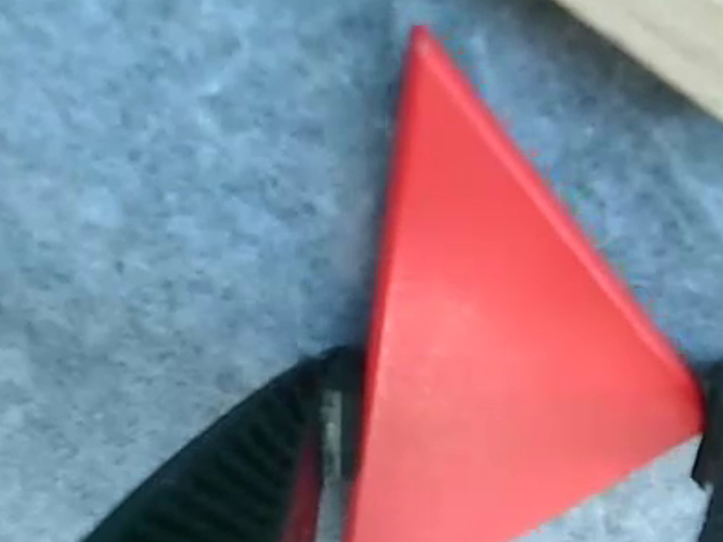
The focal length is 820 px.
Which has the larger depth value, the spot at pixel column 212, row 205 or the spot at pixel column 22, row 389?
the spot at pixel column 22, row 389
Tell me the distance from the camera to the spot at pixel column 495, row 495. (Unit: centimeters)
approx. 11.4 centimeters
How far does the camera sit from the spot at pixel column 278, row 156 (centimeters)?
approx. 10.2 centimeters
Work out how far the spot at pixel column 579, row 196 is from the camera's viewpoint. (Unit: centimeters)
approx. 10.0 centimeters
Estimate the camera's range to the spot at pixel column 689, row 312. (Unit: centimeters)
approx. 10.6 centimeters
